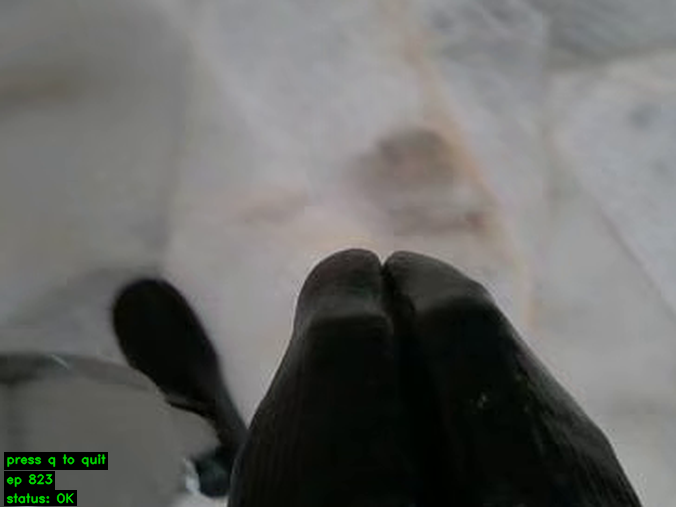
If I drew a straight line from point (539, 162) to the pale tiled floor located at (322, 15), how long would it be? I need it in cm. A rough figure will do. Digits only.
24
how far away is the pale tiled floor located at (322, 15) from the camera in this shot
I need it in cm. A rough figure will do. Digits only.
68
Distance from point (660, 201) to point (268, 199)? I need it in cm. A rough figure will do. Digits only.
36
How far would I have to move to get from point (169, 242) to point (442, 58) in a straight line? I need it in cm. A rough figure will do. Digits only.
30
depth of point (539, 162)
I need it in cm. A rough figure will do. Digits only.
68
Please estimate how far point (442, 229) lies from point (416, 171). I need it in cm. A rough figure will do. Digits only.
6
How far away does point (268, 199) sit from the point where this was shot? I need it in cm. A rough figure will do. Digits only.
67
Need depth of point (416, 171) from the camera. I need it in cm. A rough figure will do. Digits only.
68
